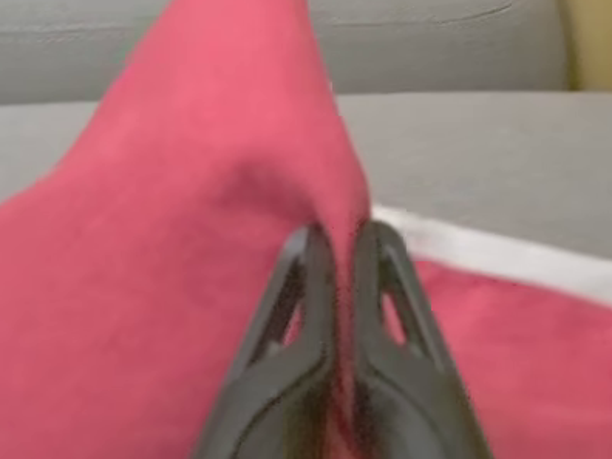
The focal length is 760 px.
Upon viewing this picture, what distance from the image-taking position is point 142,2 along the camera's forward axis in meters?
0.465

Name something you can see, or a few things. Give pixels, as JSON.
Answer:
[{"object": "garment", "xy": [39, 374]}]

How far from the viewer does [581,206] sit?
303 millimetres

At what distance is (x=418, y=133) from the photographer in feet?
1.130

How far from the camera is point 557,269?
0.225 m

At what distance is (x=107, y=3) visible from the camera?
468 mm
